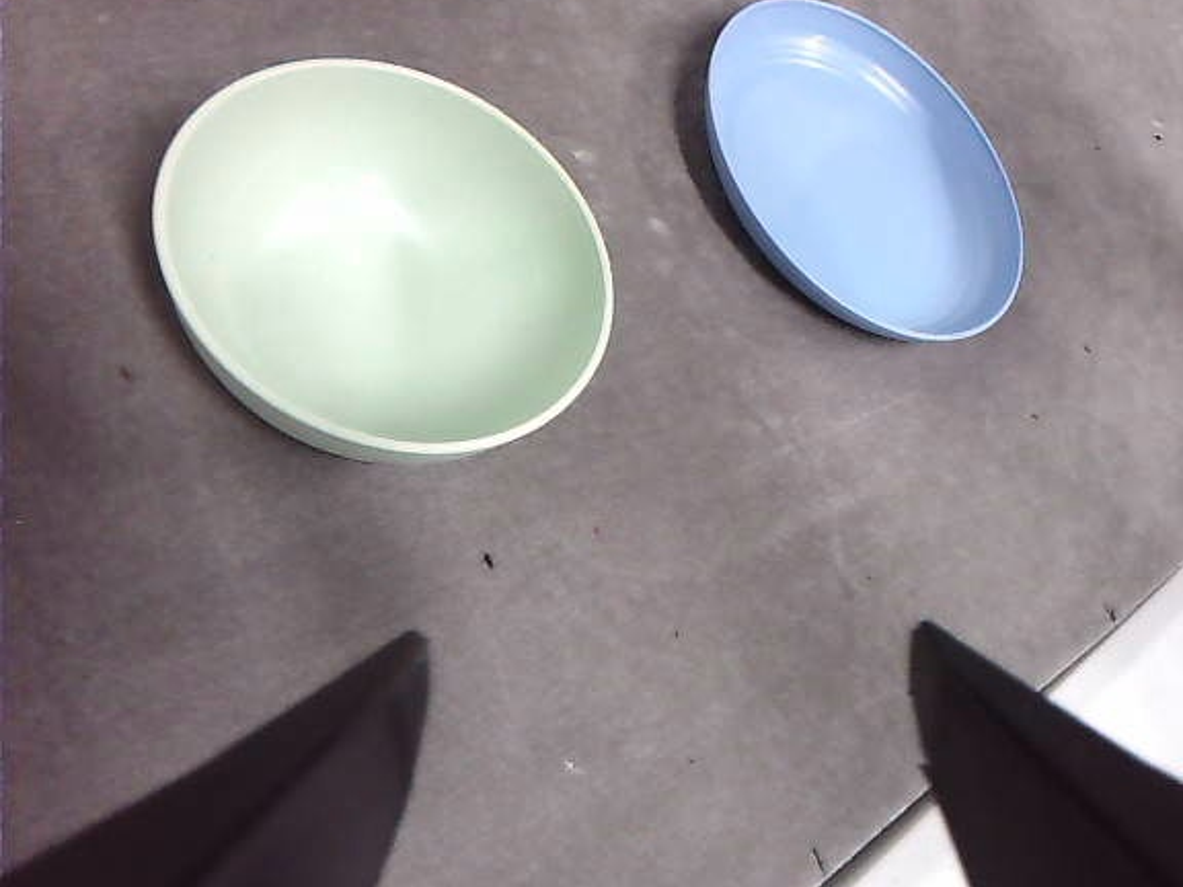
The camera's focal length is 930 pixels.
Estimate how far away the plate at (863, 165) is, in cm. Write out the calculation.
Real span ≈ 19.8 cm
Edge pixels: (733, 15), (984, 329)
Span in pixels = √((984 − 733)² + (329 − 15)²) = 402 px
Depth = focal length × real span / span in pixels = 930 × 19.8 / 402 = 45.8 cm
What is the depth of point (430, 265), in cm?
33.8
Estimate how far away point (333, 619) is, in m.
0.286
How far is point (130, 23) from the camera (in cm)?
32.7
